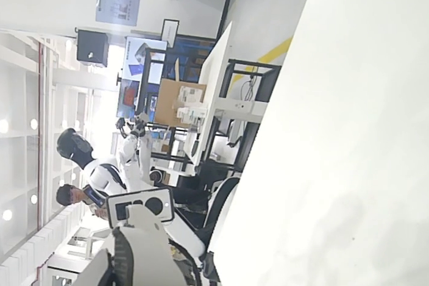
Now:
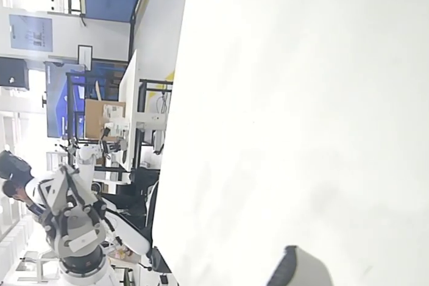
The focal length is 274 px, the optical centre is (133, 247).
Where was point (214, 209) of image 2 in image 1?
[324, 265]
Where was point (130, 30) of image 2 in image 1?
[224, 3]
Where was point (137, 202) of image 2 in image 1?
[199, 197]
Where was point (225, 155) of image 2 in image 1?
[374, 185]
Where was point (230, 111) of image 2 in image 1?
[408, 110]
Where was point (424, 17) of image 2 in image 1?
out of view
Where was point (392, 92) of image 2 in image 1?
out of view
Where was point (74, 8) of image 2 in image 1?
out of view
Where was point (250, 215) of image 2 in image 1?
out of view
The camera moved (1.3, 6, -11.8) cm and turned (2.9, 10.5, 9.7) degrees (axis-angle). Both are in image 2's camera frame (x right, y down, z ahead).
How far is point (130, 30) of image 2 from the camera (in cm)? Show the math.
Match in image 1: (224, 3)
Lens distortion: small
Without the rotation = (224, 3) rotated by (-2.9, -10.5, -9.7) degrees = (131, 26)
Shift in y = 26 - 30 = -4 px, too small to triangulate
Estimated depth ≈ 396.1 cm
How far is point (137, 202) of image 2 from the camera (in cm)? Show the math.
Match in image 1: (199, 197)
Lens distortion: small
Without the rotation = (199, 197) rotated by (-2.9, -10.5, -9.7) degrees = (140, 206)
Shift in y = 206 - 202 = 4 px, too small to triangulate
Estimated depth ≈ 220.1 cm
